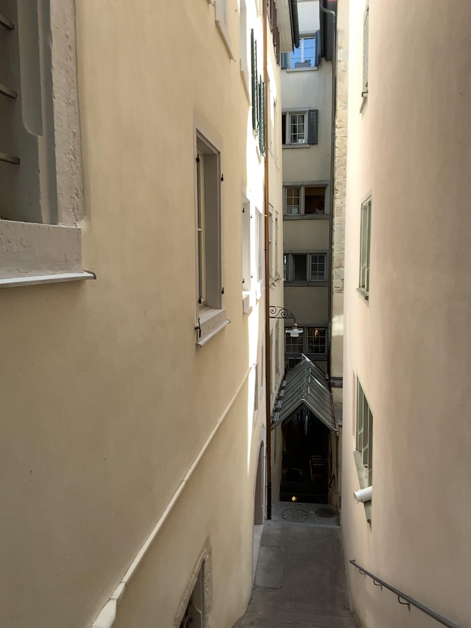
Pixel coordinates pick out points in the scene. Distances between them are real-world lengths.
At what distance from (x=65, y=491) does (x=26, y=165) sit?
1.21 m

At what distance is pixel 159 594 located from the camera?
10.9 feet

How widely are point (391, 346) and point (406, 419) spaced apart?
0.73 meters

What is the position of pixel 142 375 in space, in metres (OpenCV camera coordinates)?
(-0.51, 0.34, 2.87)

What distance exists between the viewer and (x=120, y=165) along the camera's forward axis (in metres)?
2.48

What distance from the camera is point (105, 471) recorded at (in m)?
2.38

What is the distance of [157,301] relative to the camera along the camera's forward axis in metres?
3.11

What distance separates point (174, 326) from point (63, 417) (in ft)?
5.35

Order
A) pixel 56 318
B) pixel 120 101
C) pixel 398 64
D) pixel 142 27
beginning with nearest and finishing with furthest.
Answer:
1. pixel 56 318
2. pixel 120 101
3. pixel 142 27
4. pixel 398 64

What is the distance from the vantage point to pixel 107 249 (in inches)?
92.7

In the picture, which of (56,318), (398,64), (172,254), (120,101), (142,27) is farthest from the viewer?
(398,64)

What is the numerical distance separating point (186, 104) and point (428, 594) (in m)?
3.60

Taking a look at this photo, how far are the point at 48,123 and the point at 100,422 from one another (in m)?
1.24

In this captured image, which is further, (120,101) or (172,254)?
(172,254)

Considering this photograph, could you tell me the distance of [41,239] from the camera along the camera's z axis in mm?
1764

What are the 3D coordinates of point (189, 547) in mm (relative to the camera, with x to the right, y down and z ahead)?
(-357, 1810, 4070)

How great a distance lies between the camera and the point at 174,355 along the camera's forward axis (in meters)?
3.57

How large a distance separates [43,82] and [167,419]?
7.04 feet

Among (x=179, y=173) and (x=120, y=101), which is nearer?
(x=120, y=101)

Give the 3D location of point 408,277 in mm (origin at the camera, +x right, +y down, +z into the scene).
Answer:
(1252, -268, 3792)

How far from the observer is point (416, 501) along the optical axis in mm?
3464

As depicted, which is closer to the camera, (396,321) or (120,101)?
(120,101)

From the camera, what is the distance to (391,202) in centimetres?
442
